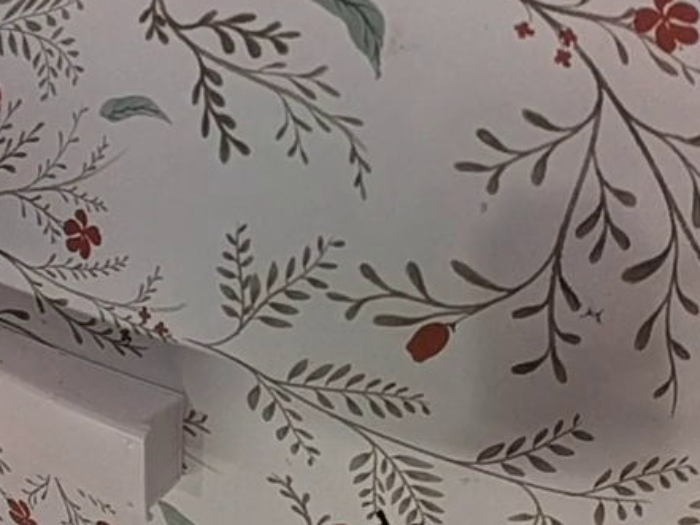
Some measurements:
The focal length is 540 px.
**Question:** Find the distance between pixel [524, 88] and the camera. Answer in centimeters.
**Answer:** It's 11.1 centimeters away.

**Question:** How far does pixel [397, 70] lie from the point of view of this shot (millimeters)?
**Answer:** 117 millimeters, roughly.

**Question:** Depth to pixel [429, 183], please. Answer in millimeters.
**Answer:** It's about 118 millimeters away.

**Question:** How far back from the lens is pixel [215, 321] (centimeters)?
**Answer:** 13.6 centimeters from the camera.

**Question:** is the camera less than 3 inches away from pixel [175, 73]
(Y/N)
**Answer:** N

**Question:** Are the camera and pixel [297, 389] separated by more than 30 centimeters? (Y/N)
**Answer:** N

